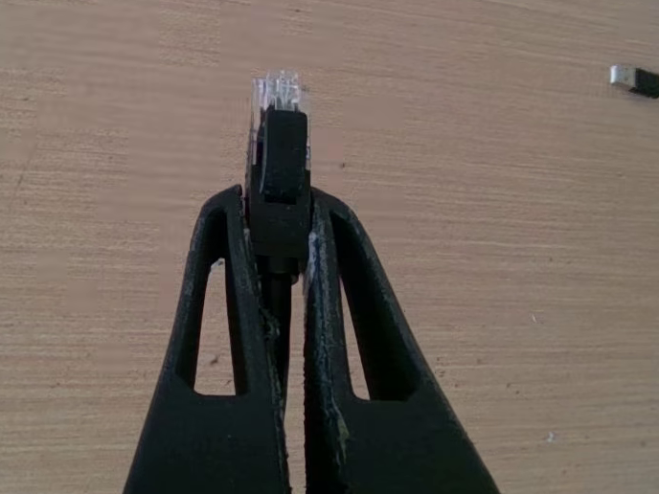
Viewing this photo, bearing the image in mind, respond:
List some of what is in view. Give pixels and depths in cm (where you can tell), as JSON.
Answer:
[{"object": "ethernet cable", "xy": [281, 157]}, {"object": "USB plug", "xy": [637, 78], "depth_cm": 37.5}]

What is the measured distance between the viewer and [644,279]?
1.180 ft

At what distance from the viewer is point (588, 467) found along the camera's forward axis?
1.063ft

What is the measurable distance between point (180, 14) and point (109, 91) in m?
0.052

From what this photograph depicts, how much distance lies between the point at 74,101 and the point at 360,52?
0.469ft

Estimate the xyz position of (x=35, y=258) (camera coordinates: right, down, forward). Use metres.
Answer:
(-0.117, 0.005, 0.234)

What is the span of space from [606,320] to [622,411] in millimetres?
45

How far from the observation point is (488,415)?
30.7 centimetres

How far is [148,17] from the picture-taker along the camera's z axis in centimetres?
27.3

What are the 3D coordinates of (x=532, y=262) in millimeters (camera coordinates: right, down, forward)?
(98, 8, 333)

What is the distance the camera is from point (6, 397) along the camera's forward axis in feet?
0.723

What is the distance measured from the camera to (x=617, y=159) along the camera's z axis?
368 millimetres

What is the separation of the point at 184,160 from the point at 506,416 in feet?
0.627

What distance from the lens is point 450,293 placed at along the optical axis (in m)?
0.311

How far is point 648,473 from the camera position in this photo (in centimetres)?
33.8

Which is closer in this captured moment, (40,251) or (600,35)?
(40,251)

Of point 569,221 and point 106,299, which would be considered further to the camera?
point 569,221
